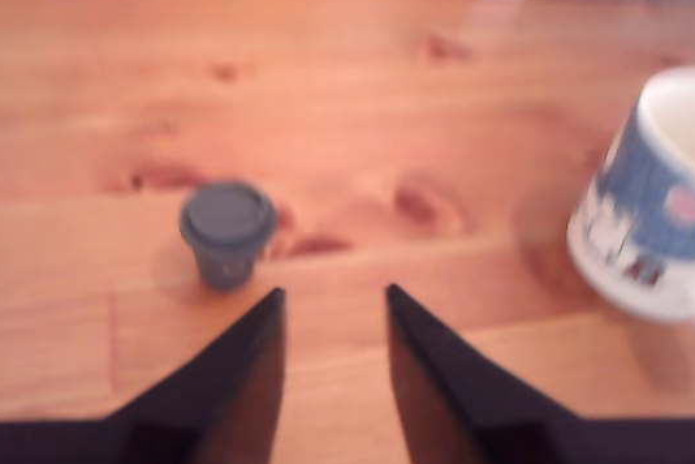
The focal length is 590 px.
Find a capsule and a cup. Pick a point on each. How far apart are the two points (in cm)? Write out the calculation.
Capsule: at (228, 232), depth ≈ 21.4 cm
Cup: at (657, 198), depth ≈ 22.7 cm
Offset across the image ≈ 16.3 cm
Depth offset = 22.7 − 21.4 = 1.3 cm
Total distance = √(offset across the image² + depth offset²) = √(16.3² + 1.3²) = 16.4 cm
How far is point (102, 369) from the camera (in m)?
0.220
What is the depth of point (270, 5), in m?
0.415
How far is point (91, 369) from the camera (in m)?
0.220
